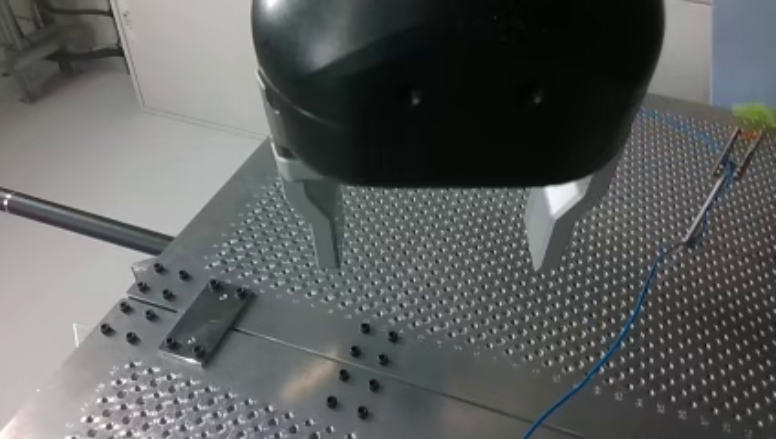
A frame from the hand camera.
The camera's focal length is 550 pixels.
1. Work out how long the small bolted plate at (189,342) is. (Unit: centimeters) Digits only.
9.6
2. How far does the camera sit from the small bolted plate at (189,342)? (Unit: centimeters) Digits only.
54.5
